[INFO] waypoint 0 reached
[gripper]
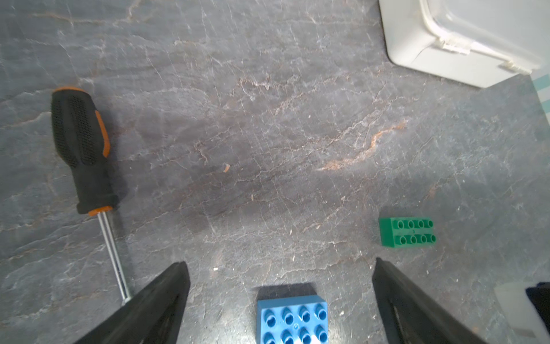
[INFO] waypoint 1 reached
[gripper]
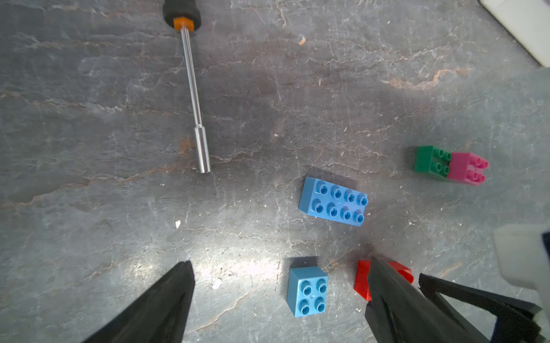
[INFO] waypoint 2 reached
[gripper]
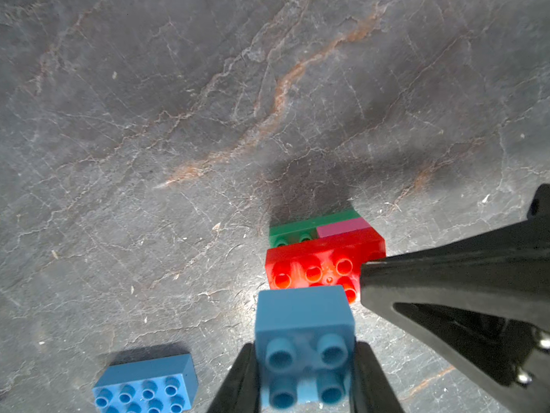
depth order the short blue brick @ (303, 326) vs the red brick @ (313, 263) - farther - The red brick.
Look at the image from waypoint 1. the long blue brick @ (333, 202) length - 0.067 metres.
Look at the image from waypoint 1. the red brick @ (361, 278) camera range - 0.211 metres.
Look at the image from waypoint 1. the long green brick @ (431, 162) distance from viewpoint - 0.231 metres.
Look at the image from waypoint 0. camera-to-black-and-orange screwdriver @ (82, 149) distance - 0.144 metres.
